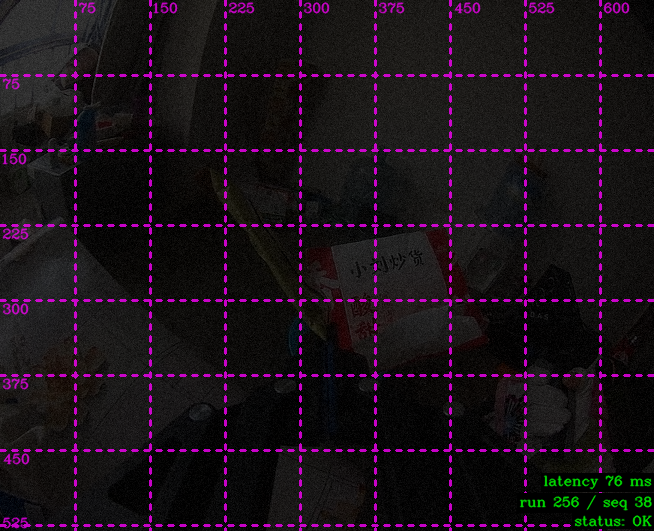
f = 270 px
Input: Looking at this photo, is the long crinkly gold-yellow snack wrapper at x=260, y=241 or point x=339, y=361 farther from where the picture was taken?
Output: long crinkly gold-yellow snack wrapper at x=260, y=241
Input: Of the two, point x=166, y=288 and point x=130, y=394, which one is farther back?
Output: point x=166, y=288
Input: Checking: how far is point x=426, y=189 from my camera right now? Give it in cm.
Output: 144.3
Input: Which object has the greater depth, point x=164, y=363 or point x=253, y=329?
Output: point x=253, y=329
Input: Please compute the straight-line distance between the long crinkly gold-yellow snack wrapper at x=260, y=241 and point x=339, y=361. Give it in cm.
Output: 6.5
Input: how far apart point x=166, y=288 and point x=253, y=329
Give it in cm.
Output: 34.5
